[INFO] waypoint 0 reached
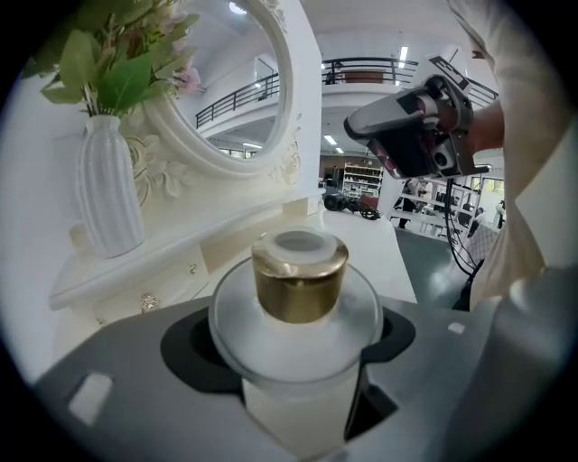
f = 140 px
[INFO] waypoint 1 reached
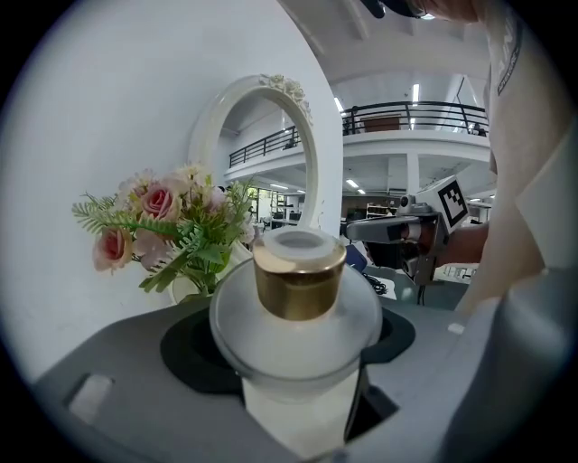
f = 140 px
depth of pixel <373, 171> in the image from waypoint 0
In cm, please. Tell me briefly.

Approximately 553.7 centimetres.

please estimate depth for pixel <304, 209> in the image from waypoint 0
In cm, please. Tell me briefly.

Around 48.7 centimetres.

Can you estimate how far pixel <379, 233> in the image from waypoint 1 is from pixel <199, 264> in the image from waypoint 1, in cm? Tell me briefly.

Best guess: 24.8 centimetres.

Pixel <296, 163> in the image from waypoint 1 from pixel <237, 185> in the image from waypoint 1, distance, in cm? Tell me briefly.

That's roughly 369.0 centimetres.

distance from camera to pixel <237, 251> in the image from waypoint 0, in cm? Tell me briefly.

Looks like 26.5 centimetres.

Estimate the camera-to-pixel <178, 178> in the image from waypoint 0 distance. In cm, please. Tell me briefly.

Depth: 19.3 centimetres.

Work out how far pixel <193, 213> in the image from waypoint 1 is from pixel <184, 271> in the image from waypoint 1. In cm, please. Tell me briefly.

roughly 7.4 centimetres

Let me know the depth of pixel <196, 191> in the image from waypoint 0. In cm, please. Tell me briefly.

Pixel <196, 191> in the image from waypoint 0 sits about 23.0 centimetres away.

